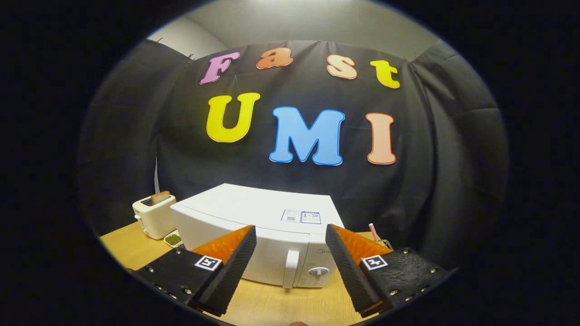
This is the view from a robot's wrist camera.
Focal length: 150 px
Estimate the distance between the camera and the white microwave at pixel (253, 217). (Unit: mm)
269
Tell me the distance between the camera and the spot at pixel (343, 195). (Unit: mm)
653
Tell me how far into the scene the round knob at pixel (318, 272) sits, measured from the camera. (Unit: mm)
215
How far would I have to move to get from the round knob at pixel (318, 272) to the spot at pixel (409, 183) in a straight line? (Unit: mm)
623
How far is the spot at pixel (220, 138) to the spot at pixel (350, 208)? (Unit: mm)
768
